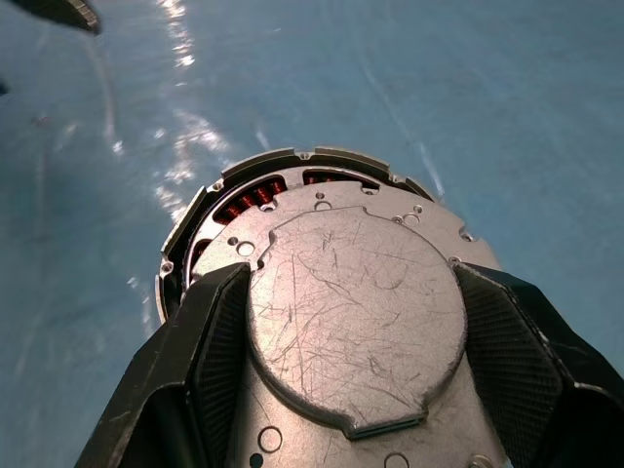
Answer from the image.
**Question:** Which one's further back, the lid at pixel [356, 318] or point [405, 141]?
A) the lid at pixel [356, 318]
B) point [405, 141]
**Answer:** B

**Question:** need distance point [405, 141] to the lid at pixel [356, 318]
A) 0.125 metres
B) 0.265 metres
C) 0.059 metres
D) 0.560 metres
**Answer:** A

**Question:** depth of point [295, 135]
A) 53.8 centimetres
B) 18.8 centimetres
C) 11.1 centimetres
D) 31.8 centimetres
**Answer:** B

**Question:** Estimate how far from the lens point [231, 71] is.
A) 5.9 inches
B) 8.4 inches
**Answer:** B

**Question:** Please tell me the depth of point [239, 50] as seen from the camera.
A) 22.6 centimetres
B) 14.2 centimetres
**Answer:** A

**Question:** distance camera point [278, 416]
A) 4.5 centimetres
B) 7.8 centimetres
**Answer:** B

